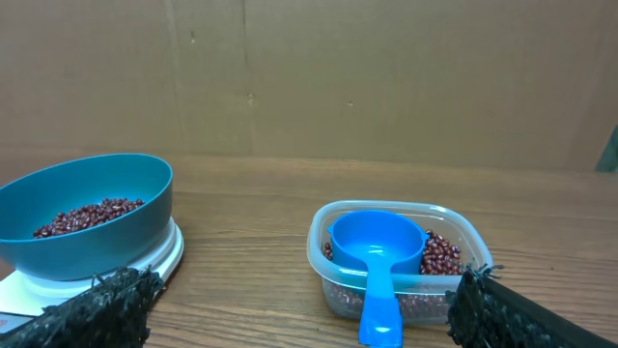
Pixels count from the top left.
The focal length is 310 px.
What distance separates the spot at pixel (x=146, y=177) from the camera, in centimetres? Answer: That's 39.0 centimetres.
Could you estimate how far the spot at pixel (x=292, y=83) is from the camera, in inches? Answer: 23.1 inches, roughly.
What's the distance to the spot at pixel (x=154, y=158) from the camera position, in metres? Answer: About 0.376 metres from the camera.
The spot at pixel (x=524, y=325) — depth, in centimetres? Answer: 6.8 centimetres.
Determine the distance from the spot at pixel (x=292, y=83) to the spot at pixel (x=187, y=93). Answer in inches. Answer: ~8.2 inches
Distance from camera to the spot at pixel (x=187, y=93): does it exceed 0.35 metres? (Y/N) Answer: Y.
